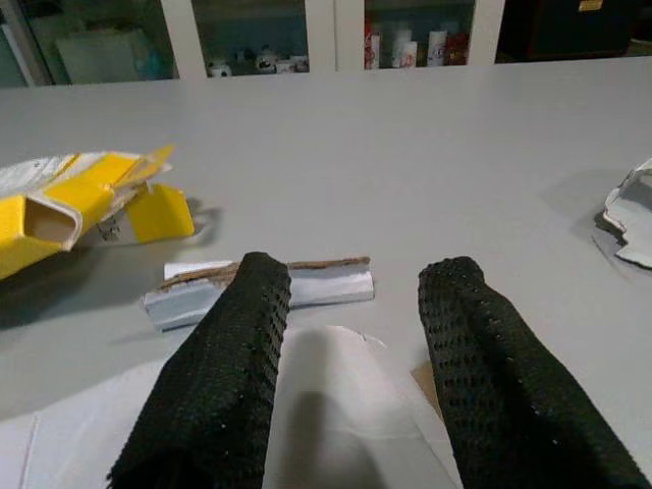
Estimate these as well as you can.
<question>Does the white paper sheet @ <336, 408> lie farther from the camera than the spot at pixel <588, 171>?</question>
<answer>No.</answer>
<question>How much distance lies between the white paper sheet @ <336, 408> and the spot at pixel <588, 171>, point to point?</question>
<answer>0.239 meters.</answer>
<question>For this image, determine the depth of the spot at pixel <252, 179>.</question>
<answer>0.286 meters.</answer>
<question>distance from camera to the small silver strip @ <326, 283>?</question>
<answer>0.184 meters.</answer>
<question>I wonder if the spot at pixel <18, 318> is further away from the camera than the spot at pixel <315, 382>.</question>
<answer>Yes.</answer>
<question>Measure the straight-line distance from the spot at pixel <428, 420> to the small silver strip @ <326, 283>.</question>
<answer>0.075 meters.</answer>
